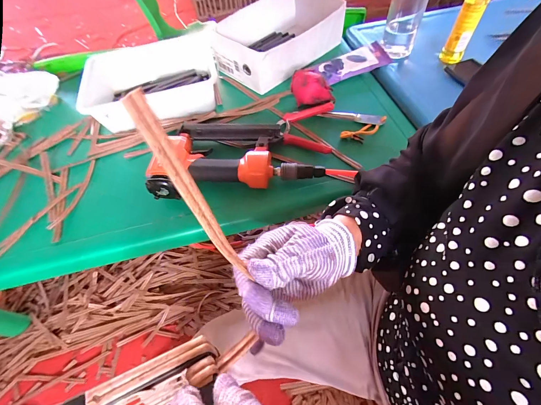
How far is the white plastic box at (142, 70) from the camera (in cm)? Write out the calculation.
Edge pixels: (75, 102), (217, 71)
Actual span ≈ 31.3 cm
Apparent span = sqrt((217 - 75)^2 + (102 - 71)^2) = 145 px
Focal length ≈ 260 px
Distance from the camera = focal length * actual span / apparent span = 260 * 31.3 / 145 = 56.1 cm
